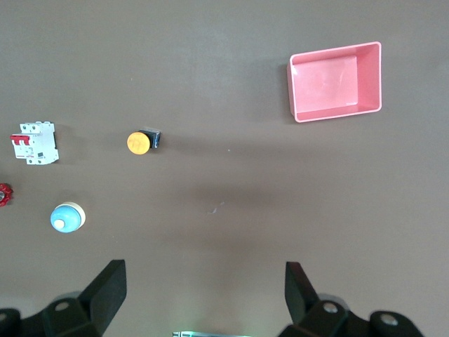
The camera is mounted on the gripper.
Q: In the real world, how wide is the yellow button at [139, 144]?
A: Somewhere near 4.0 centimeters.
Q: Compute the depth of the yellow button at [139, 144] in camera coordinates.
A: Roughly 46.2 centimeters.
